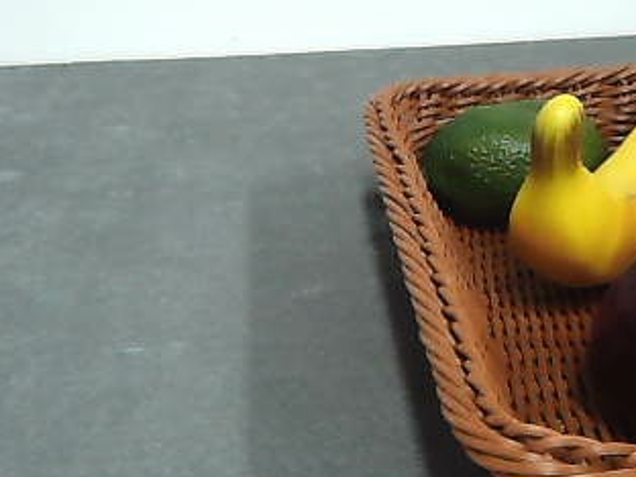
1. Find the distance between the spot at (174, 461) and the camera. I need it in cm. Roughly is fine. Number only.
31
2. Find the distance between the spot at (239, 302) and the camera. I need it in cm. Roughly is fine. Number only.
40
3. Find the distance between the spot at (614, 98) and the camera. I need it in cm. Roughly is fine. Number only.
46
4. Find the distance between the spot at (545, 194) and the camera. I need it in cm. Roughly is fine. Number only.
33
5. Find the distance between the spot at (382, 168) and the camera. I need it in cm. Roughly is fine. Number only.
38
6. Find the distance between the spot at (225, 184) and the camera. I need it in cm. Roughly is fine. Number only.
51
